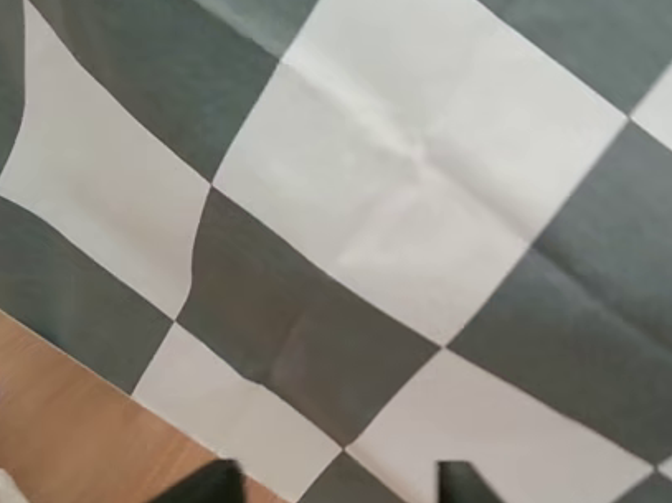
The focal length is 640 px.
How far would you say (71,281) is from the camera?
500 mm

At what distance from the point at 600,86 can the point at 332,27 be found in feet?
0.43

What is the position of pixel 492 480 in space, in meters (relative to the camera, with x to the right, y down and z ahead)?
(0.105, 0.154, 0.410)

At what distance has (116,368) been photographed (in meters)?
0.52

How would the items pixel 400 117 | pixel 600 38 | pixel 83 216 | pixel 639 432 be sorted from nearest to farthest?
pixel 600 38 < pixel 400 117 < pixel 639 432 < pixel 83 216

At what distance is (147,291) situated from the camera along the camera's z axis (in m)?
0.48

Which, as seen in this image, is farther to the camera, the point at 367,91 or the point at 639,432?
the point at 639,432

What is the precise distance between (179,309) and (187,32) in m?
0.20

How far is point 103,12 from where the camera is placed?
36.1cm

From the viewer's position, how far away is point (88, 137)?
16.56 inches

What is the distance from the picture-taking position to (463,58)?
31.2cm

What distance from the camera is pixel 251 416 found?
49.1 centimetres

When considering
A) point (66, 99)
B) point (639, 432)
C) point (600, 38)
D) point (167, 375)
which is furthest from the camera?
point (167, 375)

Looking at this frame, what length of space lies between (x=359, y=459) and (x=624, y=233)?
0.842 feet

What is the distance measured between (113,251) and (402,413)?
235 millimetres

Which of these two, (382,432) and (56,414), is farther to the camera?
(56,414)

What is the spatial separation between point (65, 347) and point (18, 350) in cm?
3.1

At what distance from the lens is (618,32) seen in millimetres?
288

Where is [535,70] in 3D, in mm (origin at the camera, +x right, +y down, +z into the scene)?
(95, -87, 304)

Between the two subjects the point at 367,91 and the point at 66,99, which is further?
the point at 66,99

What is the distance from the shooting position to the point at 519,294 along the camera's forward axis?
0.33 m

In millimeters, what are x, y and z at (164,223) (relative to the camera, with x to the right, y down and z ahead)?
(-106, -17, 421)

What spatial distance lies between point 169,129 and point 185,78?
1.24 inches
